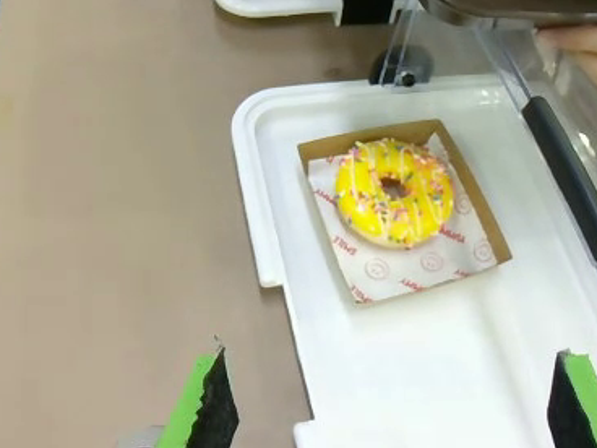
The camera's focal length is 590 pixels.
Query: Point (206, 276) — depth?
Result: Around 17.2 in.
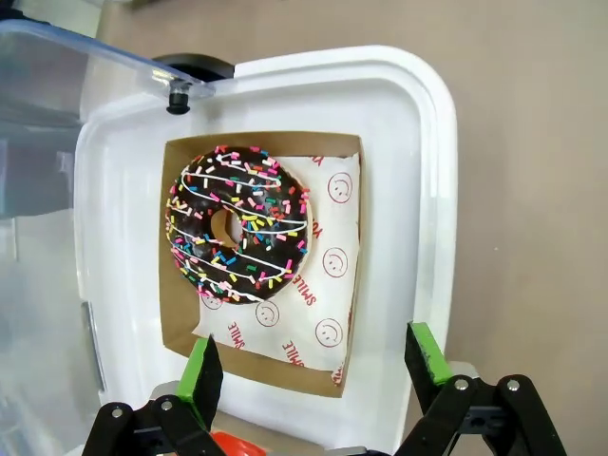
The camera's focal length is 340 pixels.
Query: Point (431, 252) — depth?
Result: Around 6.6 in.
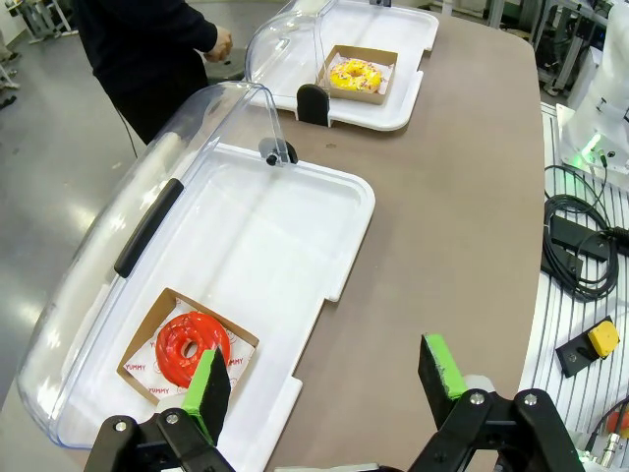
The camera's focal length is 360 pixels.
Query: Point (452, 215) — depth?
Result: Around 18.8 in.
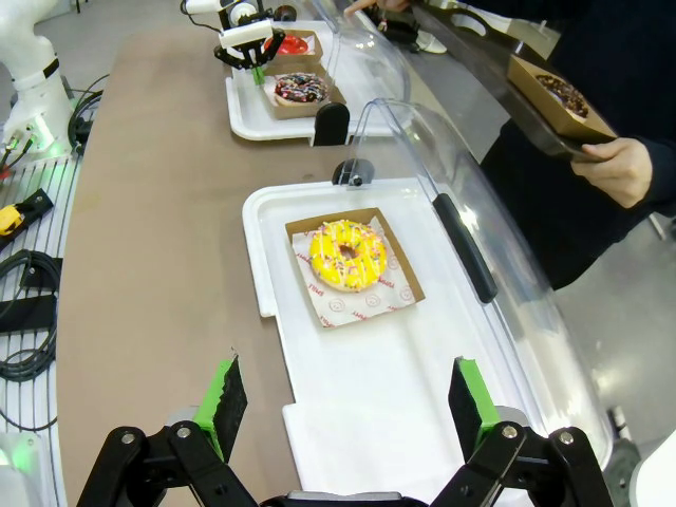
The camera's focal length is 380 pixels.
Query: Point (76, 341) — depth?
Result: Around 14.2 in.
